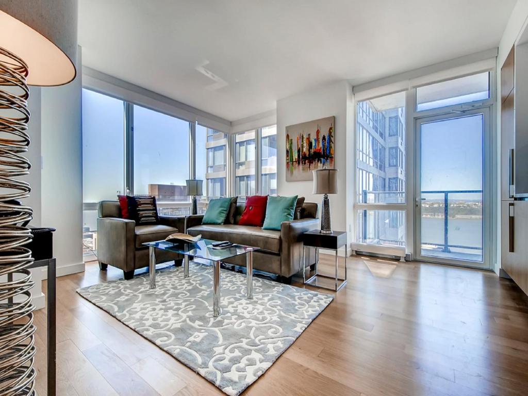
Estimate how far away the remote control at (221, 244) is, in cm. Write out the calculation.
Edge pixels: (211, 246), (232, 243)
True size across the line of sight ≈ 20.5 cm
Apparent size = √((232 - 211)² + (246 - 243)²) = 21 px
Focal length ≈ 250 px
Distance = focal length · true size / apparent size = 250 · 20.5 / 21 = 244.0 cm
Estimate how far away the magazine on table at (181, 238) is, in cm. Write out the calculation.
Edge pixels: (167, 236), (200, 238)
True size across the line of sight ≈ 34.3 cm
Apparent size = √((200 - 167)² + (238 - 236)²) = 33 px
Distance = focal length · true size / apparent size = 250 · 34.3 / 33 = 259.8 cm
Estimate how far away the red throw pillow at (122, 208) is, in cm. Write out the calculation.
Edge pixels: (122, 195), (126, 218)
True size across the line of sight ≈ 31.3 cm
Apparent size = √((126 - 122)² + (218 - 195)²) = 23 px
Distance = focal length · true size / apparent size = 250 · 31.3 / 23 = 340.2 cm
